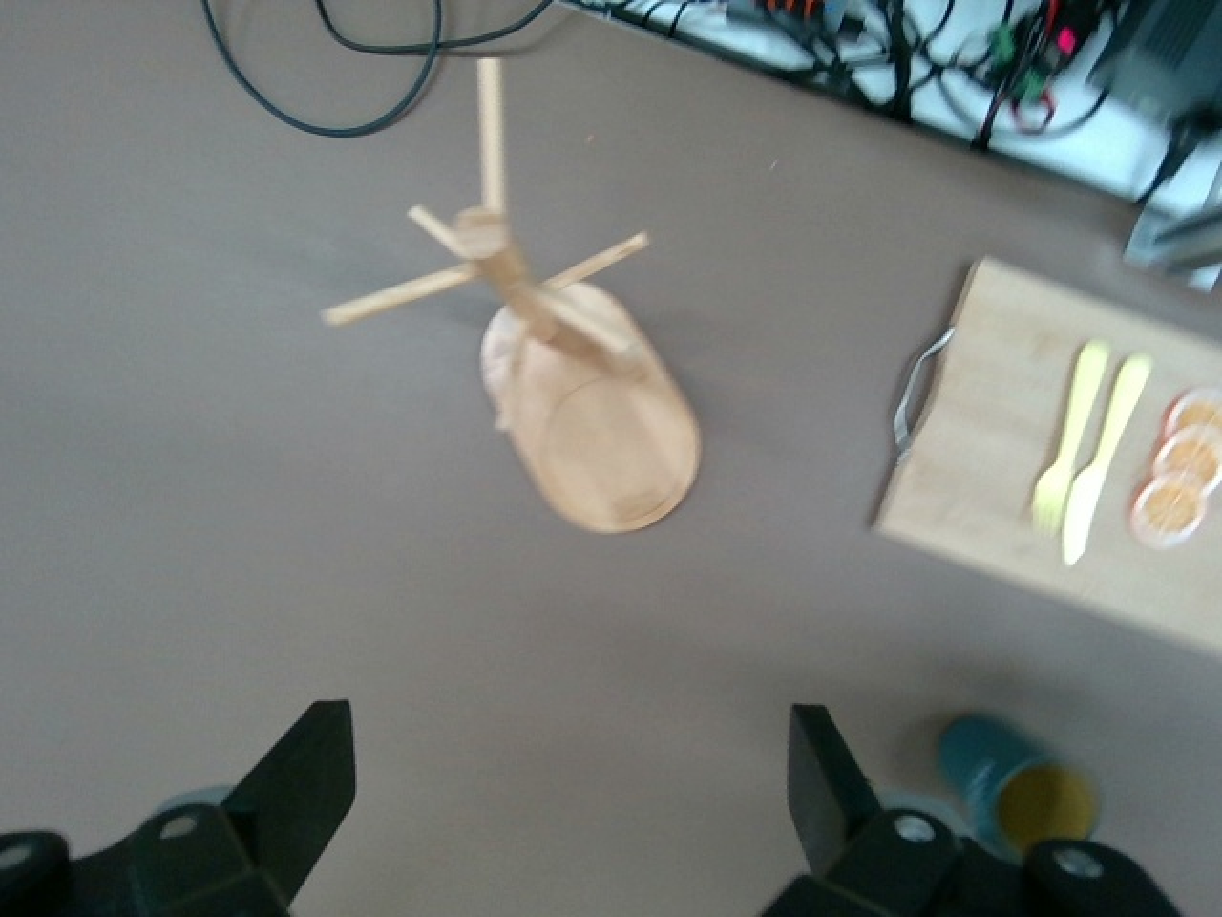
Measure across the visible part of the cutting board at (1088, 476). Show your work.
Actual span: about 24.0 cm
Endpoints: (1045, 594), (1147, 322)
Span in the image = sqrt((1147 - 1045)^2 + (594 - 322)^2) = 290 px
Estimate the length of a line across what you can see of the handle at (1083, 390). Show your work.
Actual span: about 10.3 cm
Endpoints: (1063, 461), (1098, 340)
Span in the image = sqrt((1098 - 1063)^2 + (461 - 340)^2) = 126 px
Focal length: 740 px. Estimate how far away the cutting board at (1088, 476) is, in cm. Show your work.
Depth = focal length * actual span / span in the image = 740 * 24.0 / 290 = 61.2 cm
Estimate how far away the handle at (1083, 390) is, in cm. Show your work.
Depth = focal length * actual span / span in the image = 740 * 10.3 / 126 = 60.5 cm
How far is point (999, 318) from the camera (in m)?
0.604
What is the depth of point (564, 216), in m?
0.616
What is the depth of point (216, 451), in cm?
61.9
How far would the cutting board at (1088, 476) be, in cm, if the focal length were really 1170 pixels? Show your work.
Depth = focal length * actual span / span in the image = 1170 * 24.0 / 290 = 96.8 cm
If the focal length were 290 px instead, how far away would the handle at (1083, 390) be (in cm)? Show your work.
Depth = focal length * actual span / span in the image = 290 * 10.3 / 126 = 23.7 cm
